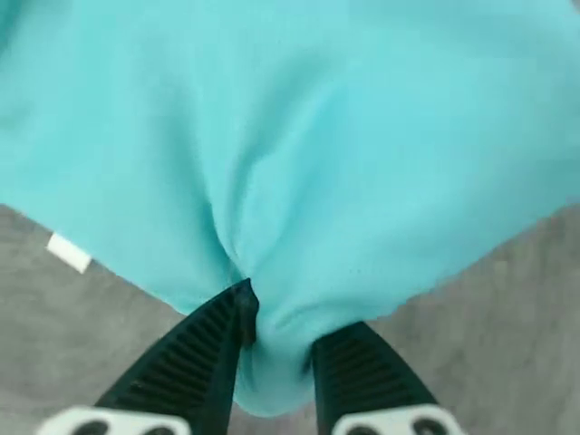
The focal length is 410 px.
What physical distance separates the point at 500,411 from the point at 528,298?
2.40 inches

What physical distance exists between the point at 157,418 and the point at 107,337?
0.12 metres

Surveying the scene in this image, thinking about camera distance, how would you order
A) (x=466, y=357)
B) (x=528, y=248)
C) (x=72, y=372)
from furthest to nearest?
(x=72, y=372)
(x=466, y=357)
(x=528, y=248)

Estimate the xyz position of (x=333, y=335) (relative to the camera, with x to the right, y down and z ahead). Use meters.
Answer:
(0.009, 0.030, 0.104)

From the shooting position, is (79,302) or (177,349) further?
(79,302)

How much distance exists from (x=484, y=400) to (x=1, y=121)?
0.701 feet

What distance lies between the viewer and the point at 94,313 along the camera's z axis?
0.573ft

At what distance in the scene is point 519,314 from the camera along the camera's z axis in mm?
158

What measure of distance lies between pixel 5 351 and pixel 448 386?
0.20 metres

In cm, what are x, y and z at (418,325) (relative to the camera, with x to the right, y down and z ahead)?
(4.8, 4.3, 16.4)

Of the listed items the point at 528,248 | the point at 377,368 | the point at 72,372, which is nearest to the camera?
the point at 377,368

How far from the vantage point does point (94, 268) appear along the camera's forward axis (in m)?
0.16

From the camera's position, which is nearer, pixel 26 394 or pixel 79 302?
pixel 79 302

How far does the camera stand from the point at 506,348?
0.544 ft

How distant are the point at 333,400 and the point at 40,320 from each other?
0.15 meters

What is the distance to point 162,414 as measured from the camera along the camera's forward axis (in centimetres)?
7.6

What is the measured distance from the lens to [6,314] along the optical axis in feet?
0.59

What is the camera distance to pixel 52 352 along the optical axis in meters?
0.19

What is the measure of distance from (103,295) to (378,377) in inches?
5.03

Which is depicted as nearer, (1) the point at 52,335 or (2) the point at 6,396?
(1) the point at 52,335

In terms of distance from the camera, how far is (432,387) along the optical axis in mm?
178

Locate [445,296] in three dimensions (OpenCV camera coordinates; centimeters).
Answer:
(5.6, 3.0, 15.7)

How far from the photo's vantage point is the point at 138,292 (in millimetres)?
168
